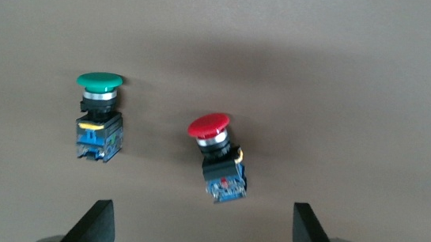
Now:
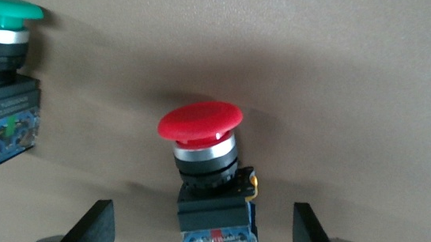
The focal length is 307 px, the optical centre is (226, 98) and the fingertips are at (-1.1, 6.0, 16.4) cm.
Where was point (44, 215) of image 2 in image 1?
[132, 184]
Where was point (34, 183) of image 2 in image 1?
[124, 168]
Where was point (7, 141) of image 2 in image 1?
[112, 146]
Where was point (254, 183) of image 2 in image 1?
[240, 153]
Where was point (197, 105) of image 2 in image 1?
[205, 117]
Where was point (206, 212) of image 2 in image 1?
[216, 170]
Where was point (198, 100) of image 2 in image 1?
[206, 113]
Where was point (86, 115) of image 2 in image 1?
[147, 128]
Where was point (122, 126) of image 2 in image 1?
[168, 132]
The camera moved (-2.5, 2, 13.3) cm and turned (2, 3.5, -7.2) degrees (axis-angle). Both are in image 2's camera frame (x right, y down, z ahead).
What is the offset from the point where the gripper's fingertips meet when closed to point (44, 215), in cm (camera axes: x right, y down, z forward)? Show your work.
In image 1: (132, 184)
Lens distortion: small
Corrected for the turn = (132, 184) rotated by (-2, -3.5, 7.2) degrees = (99, 184)
Disparity in x = 99 - 44 = 55 px
Pixels from centre = 99 - 226 = -127 px
Depth = (focal length * move right - pixels from centre * move ahead) / disparity = (307 * (-2.5) - (-127) * 13.3) / 55 = (-767.5 - (-1689.1)) / 55 = 921.6 / 55 = 16.8 cm
Right of the camera ~ -10.1 cm
Down from the camera ~ 6.5 cm
From the fingertips = (right, down, depth) - fingertips = (-10.1, 6.5, 16.8) - (-1.1, 6.0, 16.4) = (-9.0, 0.5, 0.4) cm
If I closed now, would that point be between the fingertips? no
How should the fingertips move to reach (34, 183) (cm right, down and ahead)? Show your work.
In image 1: (124, 168)
Lens distortion: small
Corrected for the turn = (124, 168) rotated by (-2, -3.5, 7.2) degrees = (93, 166)
Disparity in x = 93 - 34 = 59 px
Pixels from centre = 93 - 226 = -133 px
Depth = (focal length * move right - pixels from centre * move ahead) / disparity = (307 * (-2.5) - (-133) * 13.3) / 59 = (-767.5 - (-1768.9)) / 59 = 1001.4 / 59 = 17.0 cm
Right of the camera = (x - centre x) * depth / focal length = (34 - 226) * 17.0 / 307 = -10.6 cm
Down from the camera = (y - centre y) * depth / focal length = (183 - 98) * 17.0 / 307 = 4.7 cm
From the fingertips = (right, down, depth) - fingertips = (-10.6, 4.7, 17.0) - (-1.1, 6.0, 16.4) = (-9.5, -1.3, 0.6) cm
If I closed now, would that point be between the fingertips? no
